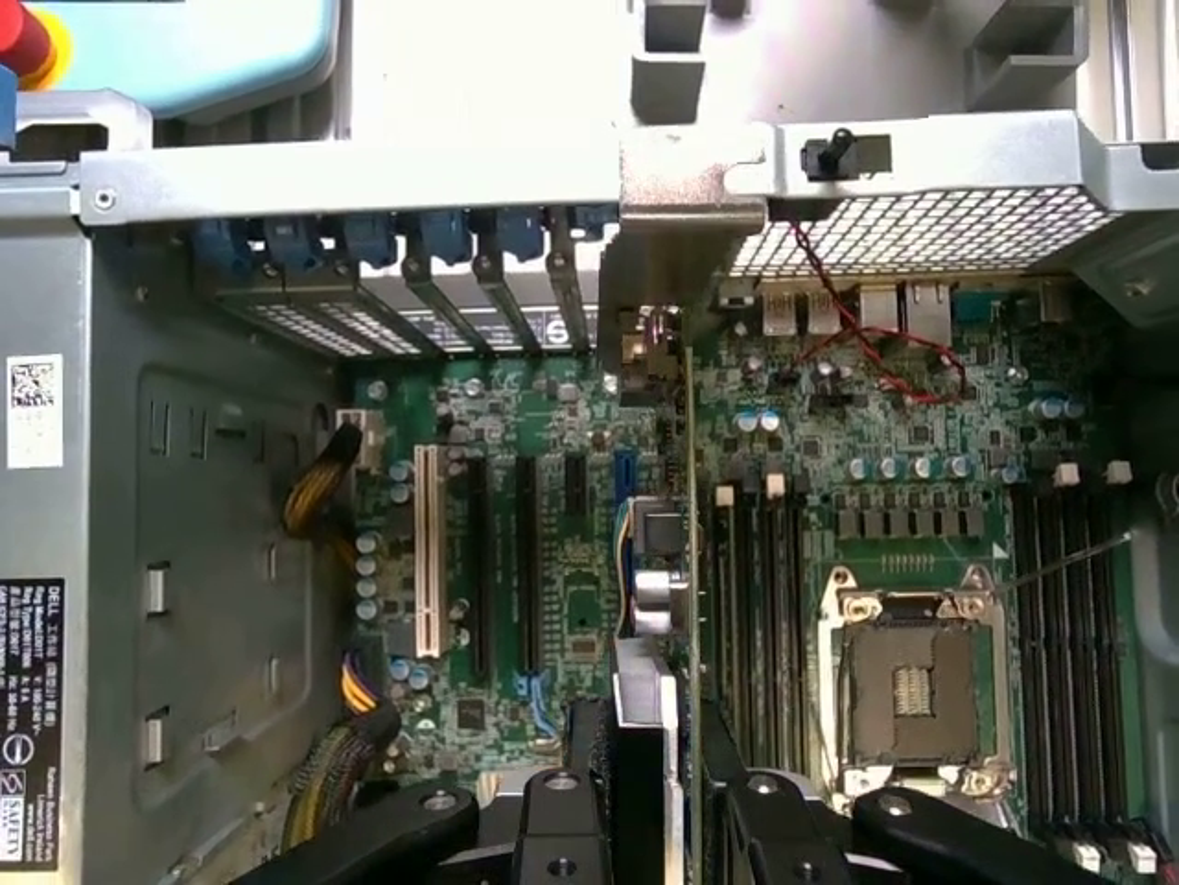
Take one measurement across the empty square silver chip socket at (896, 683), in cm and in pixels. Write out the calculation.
Actual size ≈ 7.6 cm
Edges: (818, 687), (1006, 678)
Size in the image = sqrt((1006 - 818)^2 + (687 - 678)^2) = 188 px
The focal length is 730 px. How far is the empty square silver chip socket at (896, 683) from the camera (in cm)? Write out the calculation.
Depth = focal length * actual size / size in the image = 730 * 7.6 / 188 = 29.5 cm
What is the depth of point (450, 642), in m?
0.304
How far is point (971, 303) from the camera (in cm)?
29.3
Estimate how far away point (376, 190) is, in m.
0.161
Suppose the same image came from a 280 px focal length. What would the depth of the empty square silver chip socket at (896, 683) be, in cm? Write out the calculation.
Depth = focal length * actual size / size in the image = 280 * 7.6 / 188 = 11.3 cm
